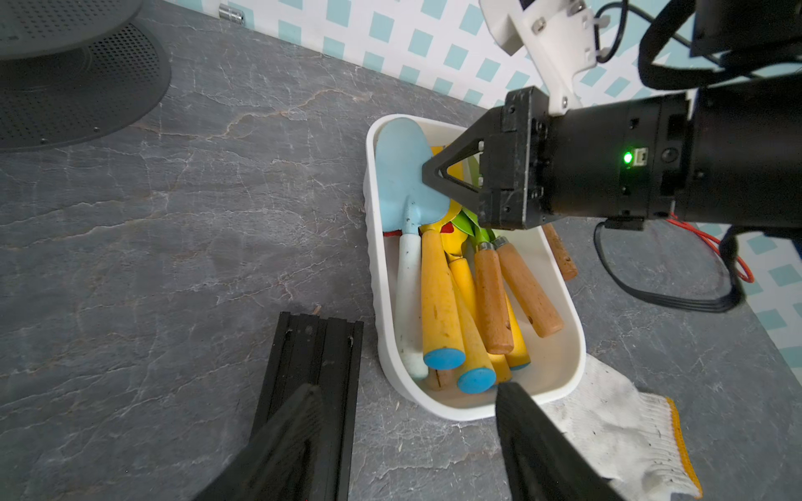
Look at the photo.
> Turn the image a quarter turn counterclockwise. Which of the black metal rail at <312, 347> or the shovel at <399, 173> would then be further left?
The shovel.
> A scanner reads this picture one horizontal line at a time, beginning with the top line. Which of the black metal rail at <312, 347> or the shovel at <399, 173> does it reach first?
The shovel.
